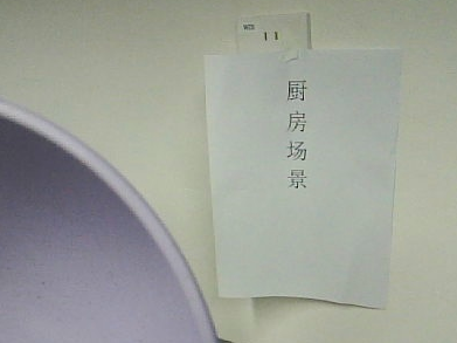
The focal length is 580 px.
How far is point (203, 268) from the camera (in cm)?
82.5
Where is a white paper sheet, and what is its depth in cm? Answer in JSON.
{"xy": [304, 121], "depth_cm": 62.6}
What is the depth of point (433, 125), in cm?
57.5
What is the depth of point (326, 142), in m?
0.63
